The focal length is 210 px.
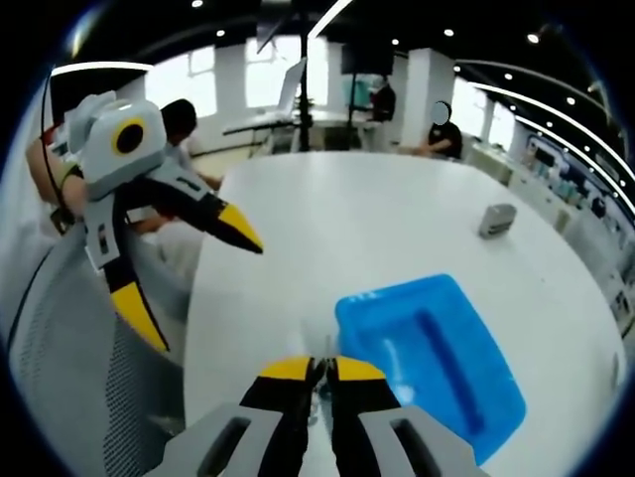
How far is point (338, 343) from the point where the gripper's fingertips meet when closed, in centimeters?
6.5

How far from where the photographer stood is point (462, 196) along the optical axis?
0.48 metres

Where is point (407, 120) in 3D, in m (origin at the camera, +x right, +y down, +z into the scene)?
(1.652, -2.518, 3.199)

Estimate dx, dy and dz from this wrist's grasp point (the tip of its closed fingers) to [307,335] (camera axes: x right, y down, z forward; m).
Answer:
(-0.017, 0.016, 0.065)

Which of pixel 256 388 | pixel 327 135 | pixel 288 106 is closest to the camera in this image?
pixel 256 388

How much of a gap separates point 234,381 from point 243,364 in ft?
0.06

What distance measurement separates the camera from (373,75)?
53.73 inches

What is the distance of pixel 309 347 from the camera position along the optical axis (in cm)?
18.2

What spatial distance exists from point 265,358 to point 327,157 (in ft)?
1.95

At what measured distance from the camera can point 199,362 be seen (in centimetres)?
15.7

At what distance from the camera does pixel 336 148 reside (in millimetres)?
2386

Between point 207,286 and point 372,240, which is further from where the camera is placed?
point 372,240

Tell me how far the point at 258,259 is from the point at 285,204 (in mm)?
147

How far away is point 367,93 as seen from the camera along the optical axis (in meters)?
1.41

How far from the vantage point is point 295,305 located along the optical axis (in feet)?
0.71

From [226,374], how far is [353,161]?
615 mm

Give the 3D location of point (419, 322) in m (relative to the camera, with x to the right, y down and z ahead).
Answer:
(0.104, 0.072, 0.196)

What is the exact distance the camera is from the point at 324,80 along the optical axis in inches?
114.77

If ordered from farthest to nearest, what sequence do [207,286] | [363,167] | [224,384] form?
[363,167]
[207,286]
[224,384]

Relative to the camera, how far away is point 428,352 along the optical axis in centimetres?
17.1

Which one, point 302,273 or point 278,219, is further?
point 278,219

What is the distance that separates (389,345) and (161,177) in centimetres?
25.5

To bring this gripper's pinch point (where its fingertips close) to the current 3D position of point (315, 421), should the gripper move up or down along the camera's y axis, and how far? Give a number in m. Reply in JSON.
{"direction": "down", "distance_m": 0.072}

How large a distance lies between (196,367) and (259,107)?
4109mm

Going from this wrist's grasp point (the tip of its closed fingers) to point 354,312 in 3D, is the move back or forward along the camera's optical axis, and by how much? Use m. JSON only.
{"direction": "forward", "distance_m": 0.039}

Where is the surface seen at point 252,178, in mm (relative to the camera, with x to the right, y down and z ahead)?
(-165, -182, 472)

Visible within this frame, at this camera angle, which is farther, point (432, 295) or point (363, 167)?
point (363, 167)
